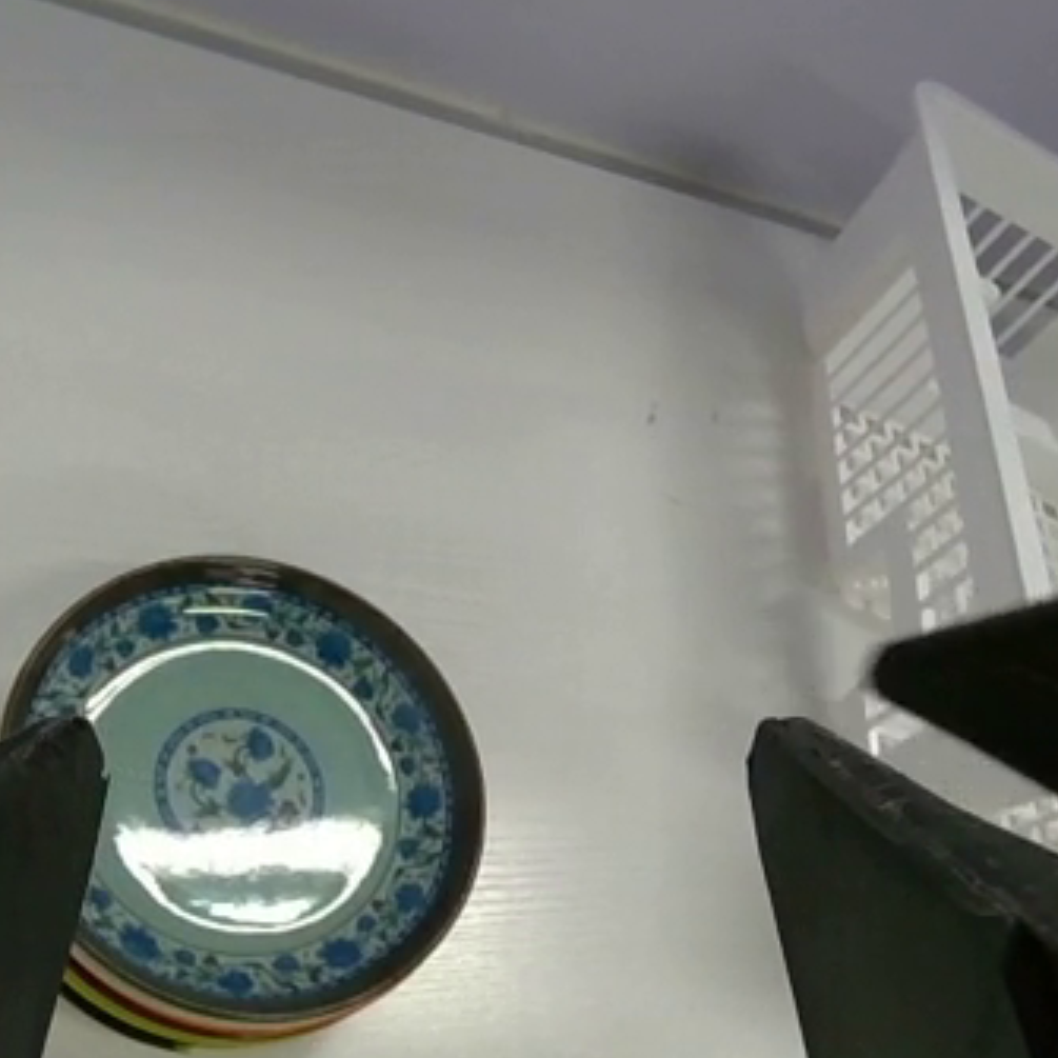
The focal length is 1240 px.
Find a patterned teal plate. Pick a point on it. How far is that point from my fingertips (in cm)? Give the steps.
Where the fingertips would meet: pixel (421, 740), depth: about 14.9 cm
Patterned teal plate: pixel (288, 847), depth: about 38.0 cm
Ahead = object depth - fingertip depth = 38.0 - 14.9 = 23.1 cm
Right of the fingertips: about -5.0 cm
Down from the fingertips: about 5.8 cm
Total distance = sqrt(ahead^2 + right^2 + down^2) = sqrt(23.1^2 + (-5.0)^2 + 5.8^2) = 24.3 cm
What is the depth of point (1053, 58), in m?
0.76
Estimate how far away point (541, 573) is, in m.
0.54
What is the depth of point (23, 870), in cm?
12.5
